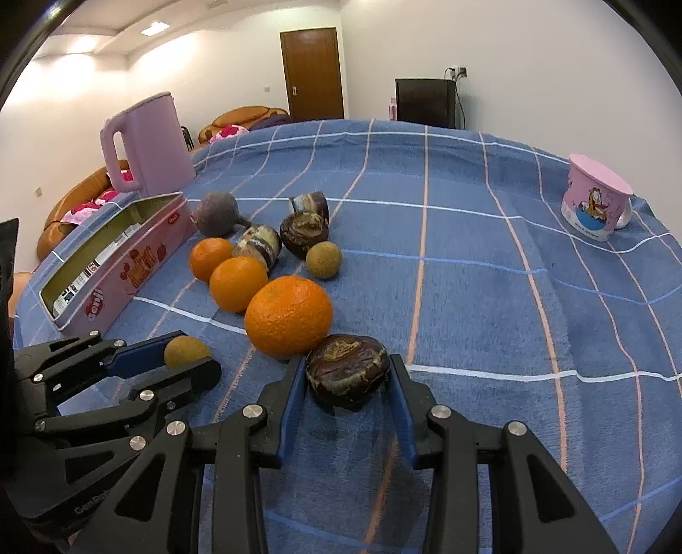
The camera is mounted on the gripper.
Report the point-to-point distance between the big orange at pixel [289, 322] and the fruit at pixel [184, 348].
0.064 meters.

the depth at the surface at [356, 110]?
3.225 meters.

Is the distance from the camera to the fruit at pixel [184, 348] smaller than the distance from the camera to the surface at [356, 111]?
Yep.

